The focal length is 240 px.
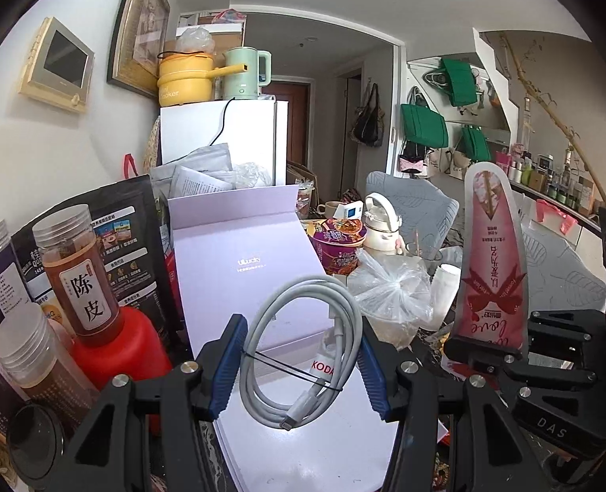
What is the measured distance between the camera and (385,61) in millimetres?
1589

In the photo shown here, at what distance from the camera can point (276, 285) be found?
1.148 ft

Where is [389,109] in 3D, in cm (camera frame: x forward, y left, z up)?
(171.6, -73.0, 115.4)

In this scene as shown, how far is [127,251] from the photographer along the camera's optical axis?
0.240m

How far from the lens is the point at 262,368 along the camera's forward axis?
0.303m

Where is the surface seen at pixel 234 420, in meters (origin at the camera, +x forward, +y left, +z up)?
(0.240, 0.086, -0.219)

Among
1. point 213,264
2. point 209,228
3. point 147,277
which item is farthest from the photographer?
point 209,228

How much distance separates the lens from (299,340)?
31.2 centimetres

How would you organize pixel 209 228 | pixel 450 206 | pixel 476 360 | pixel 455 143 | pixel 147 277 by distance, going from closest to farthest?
pixel 476 360
pixel 147 277
pixel 209 228
pixel 450 206
pixel 455 143

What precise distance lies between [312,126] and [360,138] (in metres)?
1.701

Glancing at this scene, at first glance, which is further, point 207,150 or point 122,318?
point 207,150

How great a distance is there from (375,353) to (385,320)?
257 millimetres

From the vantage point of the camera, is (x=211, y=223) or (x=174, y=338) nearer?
(x=174, y=338)

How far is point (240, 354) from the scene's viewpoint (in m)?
0.101

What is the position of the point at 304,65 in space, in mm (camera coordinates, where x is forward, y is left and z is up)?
(2556, -44, 2373)

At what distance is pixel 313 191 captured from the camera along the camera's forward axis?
2.753 ft

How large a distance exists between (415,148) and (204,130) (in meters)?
1.645

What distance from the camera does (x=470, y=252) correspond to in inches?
4.55

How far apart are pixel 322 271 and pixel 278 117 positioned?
0.759 meters

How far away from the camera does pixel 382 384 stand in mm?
71

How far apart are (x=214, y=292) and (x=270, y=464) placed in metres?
0.240

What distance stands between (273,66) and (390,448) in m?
3.659

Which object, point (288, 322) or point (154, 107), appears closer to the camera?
point (288, 322)
